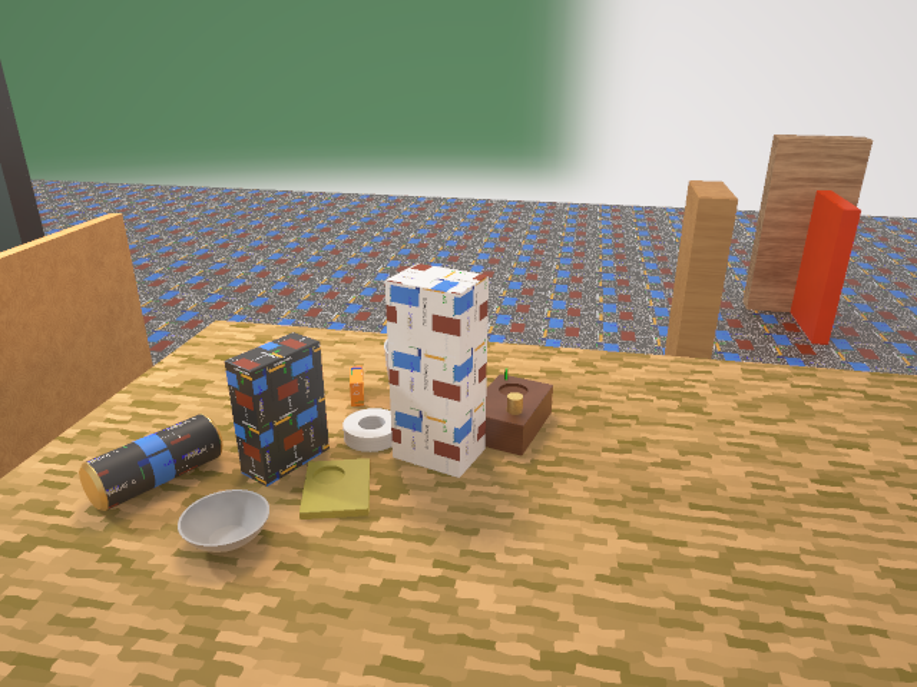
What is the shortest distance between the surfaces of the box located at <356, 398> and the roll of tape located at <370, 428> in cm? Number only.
4.2
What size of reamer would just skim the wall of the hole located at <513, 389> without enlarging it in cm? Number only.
3.6
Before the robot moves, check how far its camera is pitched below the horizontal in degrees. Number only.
24
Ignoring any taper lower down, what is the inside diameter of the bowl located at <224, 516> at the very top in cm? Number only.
7.7
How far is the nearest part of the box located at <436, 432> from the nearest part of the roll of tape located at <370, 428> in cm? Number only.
1.2
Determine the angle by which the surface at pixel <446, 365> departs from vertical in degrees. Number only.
0
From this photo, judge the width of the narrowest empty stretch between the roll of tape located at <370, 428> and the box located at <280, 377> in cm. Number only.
2.1
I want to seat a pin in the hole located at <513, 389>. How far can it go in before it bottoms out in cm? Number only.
0.5
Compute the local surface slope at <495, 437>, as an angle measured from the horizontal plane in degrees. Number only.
90
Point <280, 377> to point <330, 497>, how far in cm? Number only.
13.3
